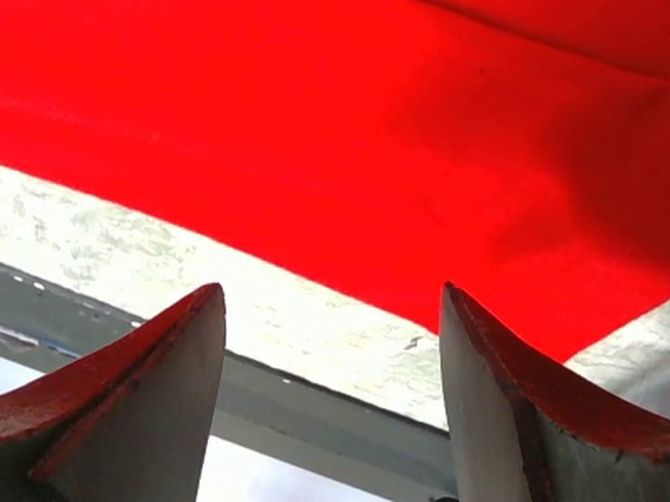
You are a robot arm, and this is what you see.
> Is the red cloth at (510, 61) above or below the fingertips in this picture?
above
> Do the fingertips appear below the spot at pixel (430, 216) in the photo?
yes
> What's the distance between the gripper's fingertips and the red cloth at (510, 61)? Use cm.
6.8 centimeters
